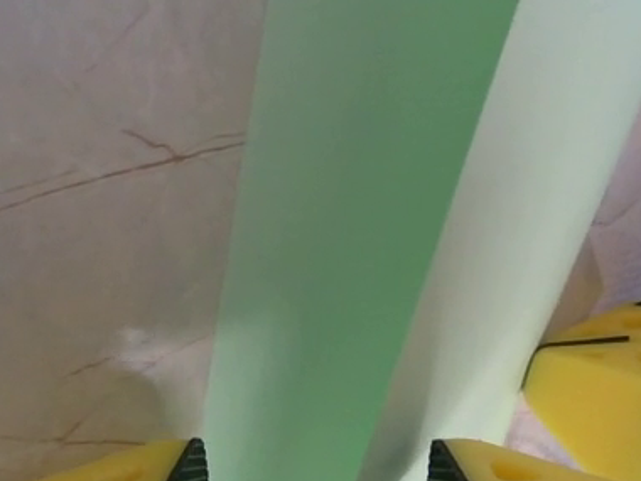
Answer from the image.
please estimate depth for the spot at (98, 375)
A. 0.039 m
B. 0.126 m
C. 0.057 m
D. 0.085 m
D
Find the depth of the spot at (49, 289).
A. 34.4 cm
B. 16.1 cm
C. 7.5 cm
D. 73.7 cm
C
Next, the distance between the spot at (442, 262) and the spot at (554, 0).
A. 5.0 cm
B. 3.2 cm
B
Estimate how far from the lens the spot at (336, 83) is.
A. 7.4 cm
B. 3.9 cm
A
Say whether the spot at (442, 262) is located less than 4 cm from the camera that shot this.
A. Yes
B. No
B
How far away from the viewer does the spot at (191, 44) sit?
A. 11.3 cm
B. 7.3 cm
B
